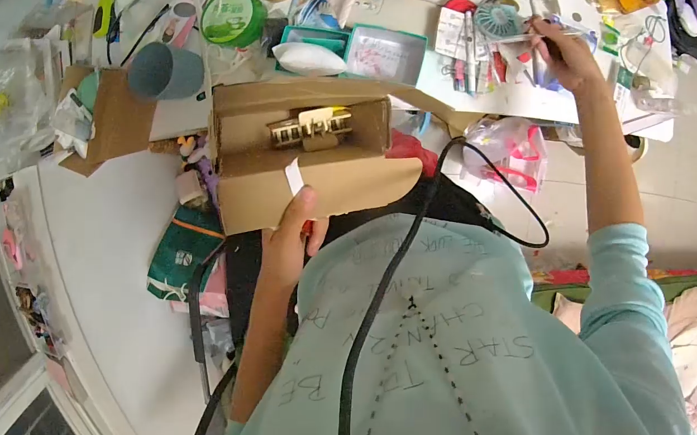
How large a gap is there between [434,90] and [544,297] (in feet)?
2.47

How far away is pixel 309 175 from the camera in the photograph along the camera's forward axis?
1.021 feet

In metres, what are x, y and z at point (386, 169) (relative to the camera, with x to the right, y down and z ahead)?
(0.036, -0.046, 0.322)

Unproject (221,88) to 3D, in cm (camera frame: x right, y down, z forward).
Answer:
(-10.1, -10.4, 24.7)

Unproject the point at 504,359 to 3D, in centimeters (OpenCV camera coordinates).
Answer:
(10.5, 9.4, 19.9)

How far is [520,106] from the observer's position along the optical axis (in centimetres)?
46.9

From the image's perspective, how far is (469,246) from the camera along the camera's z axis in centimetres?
39.0

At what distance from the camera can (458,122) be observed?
0.95 m

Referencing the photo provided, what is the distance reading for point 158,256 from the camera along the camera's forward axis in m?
0.98

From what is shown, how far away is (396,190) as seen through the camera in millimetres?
329

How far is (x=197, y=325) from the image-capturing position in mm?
820

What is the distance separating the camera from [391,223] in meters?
0.42

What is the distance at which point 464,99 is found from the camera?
0.49m
